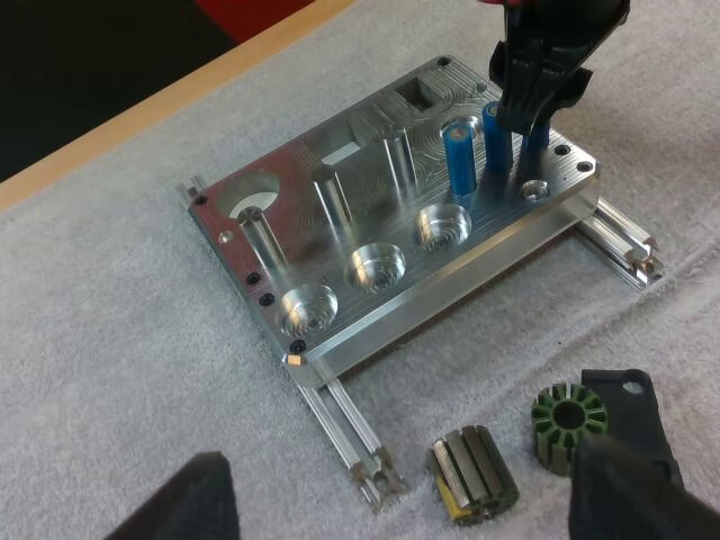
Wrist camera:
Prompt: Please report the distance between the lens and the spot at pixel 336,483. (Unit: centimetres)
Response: 40.6

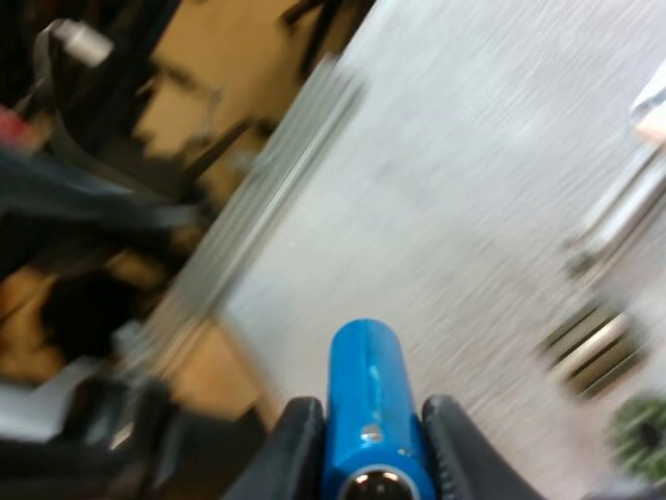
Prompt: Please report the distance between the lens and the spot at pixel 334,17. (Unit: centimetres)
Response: 203.5

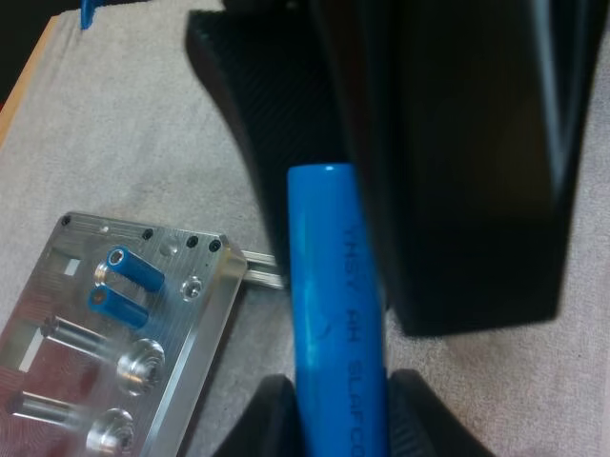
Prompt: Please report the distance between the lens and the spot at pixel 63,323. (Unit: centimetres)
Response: 40.8

